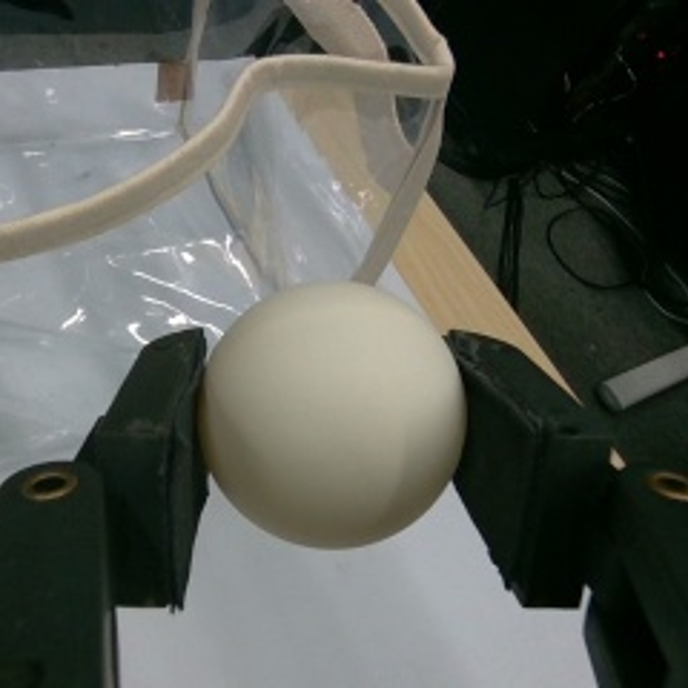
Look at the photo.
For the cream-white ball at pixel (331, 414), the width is thirty-seven millimetres.
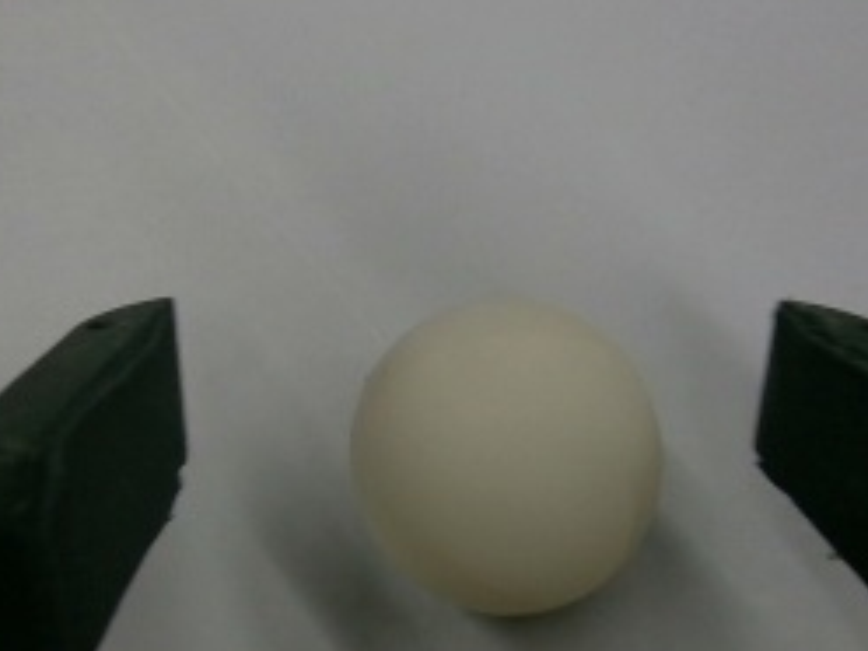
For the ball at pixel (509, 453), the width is thirty-seven millimetres.
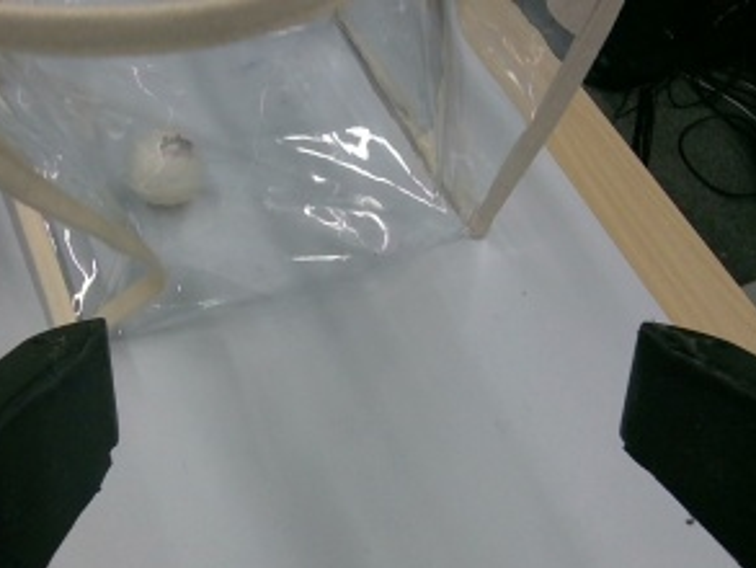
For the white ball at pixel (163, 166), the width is forty-one millimetres.
